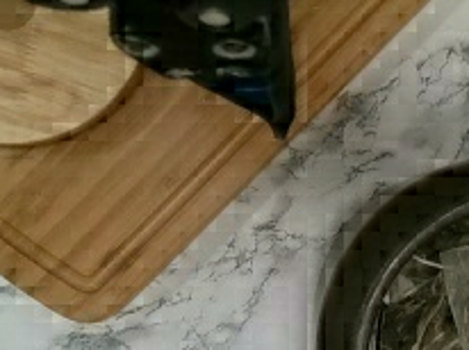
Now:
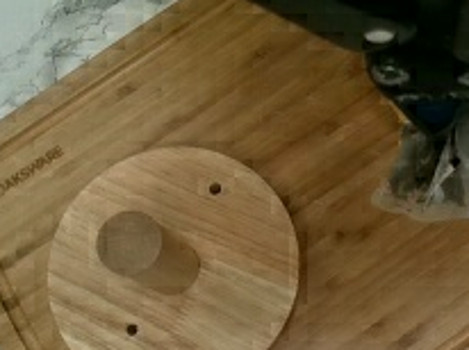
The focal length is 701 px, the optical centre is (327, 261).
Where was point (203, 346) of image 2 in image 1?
[62, 80]
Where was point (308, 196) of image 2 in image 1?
out of view
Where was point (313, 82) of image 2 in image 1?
out of view
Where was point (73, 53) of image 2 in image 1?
out of view
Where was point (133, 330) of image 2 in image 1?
out of view
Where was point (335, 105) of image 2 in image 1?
out of view
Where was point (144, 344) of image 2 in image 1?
out of view
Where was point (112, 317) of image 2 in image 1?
out of view
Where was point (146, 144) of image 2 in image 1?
out of view
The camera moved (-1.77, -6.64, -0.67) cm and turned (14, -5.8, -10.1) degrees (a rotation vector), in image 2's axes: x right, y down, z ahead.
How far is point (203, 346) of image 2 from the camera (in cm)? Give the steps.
Match in image 1: (62, 80)
Lens distortion: small
Without the rotation = (62, 80) rotated by (-14, 5.8, 10.1) degrees = (167, 223)
Disparity in y = 223 - 346 = -123 px
Pixels from centre = 223 - 261 = -38 px
Depth = (focal length * move down - pixels from centre * move ahead) / disparity = (701 * (-6.64) - (-38) * (-0.67)) / (-123) = (-4654.64 - 25.46) / (-123) = -4680.1 / (-123) = 38.0 cm
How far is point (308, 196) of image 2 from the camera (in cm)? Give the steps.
Match in image 1: out of view, so can't triangulate
Depth by eye: about 42.1 cm
